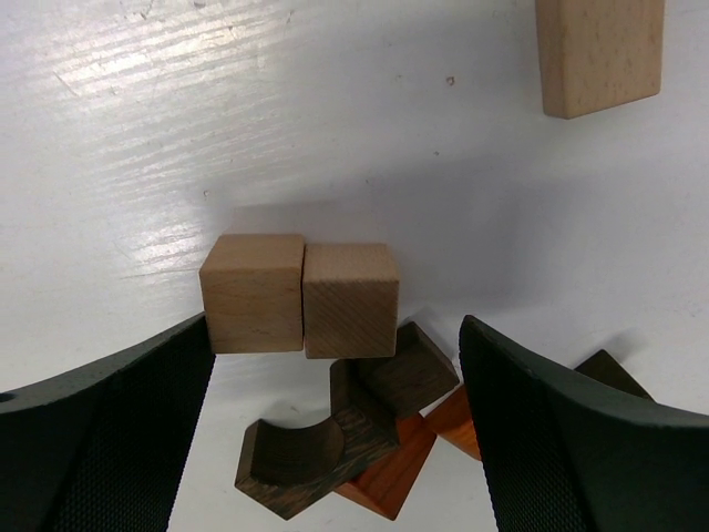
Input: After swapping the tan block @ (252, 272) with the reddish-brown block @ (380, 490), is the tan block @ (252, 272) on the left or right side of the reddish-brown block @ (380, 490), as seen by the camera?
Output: right
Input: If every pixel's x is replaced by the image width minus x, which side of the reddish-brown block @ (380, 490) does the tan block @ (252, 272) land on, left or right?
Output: right
